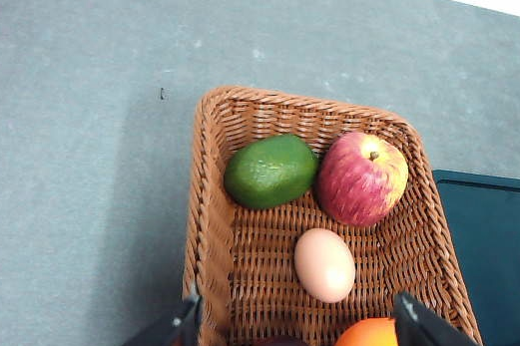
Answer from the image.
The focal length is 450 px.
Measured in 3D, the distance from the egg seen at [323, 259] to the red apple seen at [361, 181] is 66mm.
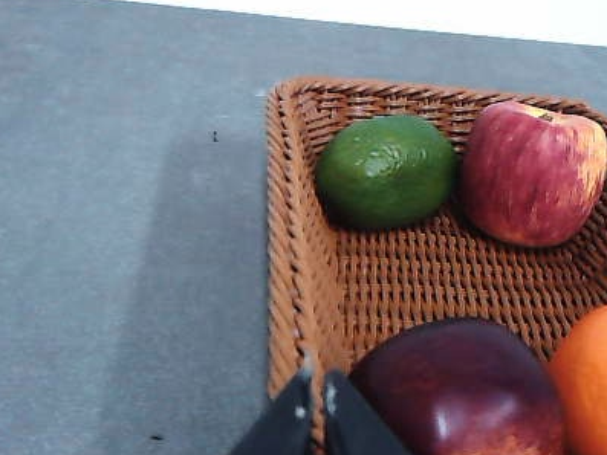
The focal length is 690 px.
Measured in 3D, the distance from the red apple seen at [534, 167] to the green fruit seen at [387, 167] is 69mm.
